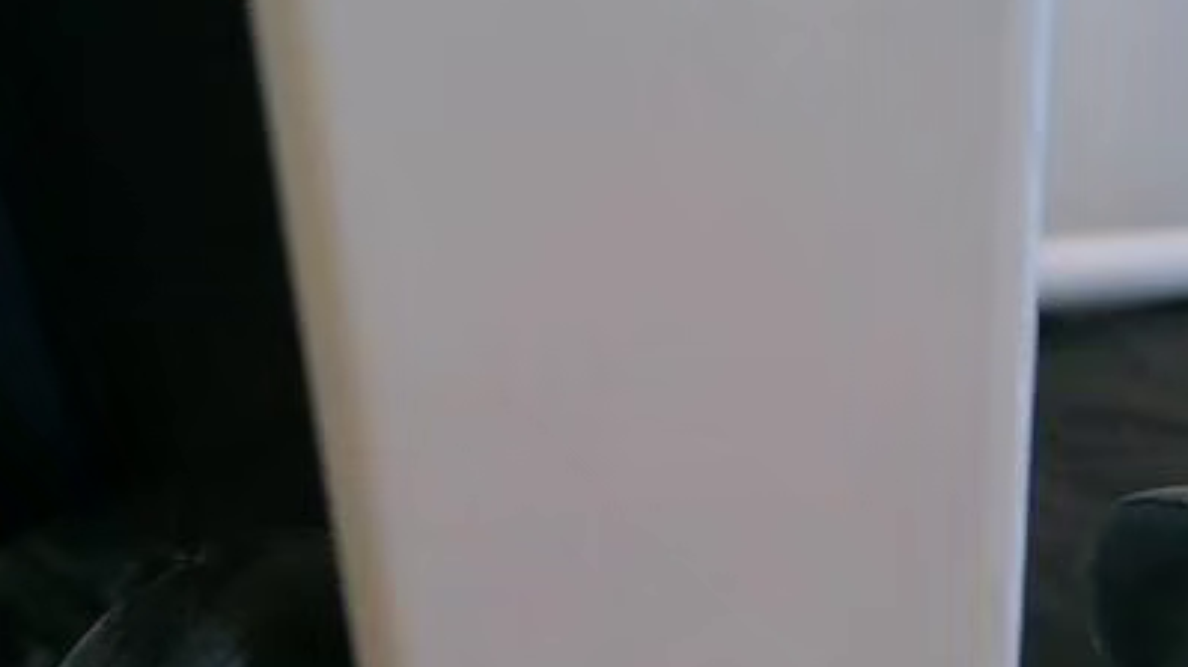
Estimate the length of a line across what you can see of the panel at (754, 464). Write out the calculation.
Actual size ≈ 3.9 cm
Endpoints: (326, 464), (1025, 464)
Size in the image = 1025 − 326 = 699 px
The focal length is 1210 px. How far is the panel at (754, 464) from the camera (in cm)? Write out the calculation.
Distance from the camera = focal length × actual size / size in the image = 1210 × 3.9 / 699 = 6.8 cm
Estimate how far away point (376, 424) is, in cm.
6.5
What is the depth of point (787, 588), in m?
0.068
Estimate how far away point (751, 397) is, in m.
0.066
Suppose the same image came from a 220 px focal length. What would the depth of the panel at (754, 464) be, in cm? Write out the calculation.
Distance from the camera = focal length × actual size / size in the image = 220 × 3.9 / 699 = 1.2 cm
